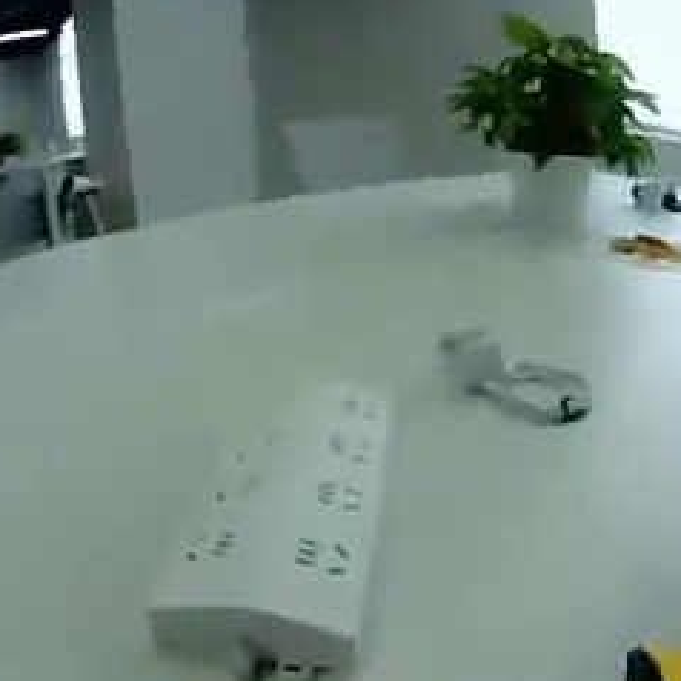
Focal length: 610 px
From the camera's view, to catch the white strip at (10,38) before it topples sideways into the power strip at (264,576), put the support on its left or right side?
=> right
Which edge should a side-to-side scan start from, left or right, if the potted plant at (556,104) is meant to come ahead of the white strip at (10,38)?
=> right
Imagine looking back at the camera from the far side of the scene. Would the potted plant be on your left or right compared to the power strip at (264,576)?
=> left
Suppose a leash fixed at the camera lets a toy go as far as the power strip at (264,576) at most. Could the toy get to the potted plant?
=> no
